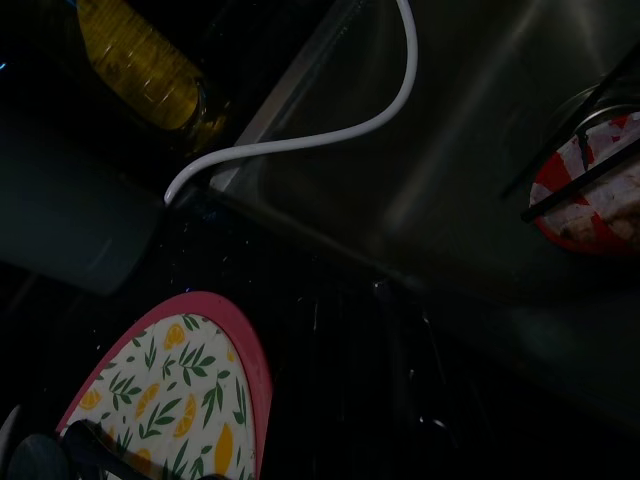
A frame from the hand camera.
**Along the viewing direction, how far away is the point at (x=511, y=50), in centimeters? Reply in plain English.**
In this image, the depth of the point at (x=511, y=50) is roughly 46.4cm.

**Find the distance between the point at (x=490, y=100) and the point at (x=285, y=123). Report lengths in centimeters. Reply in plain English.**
In the real scene, the point at (x=490, y=100) and the point at (x=285, y=123) are separated by 24.5cm, point to point.

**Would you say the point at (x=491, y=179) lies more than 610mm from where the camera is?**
No

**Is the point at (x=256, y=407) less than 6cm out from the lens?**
No

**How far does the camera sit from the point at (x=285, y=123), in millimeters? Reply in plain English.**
The camera sees the point at (x=285, y=123) at a depth of 366mm.

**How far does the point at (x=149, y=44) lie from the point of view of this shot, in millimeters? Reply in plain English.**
From where the picture was taken, the point at (x=149, y=44) is about 346mm away.

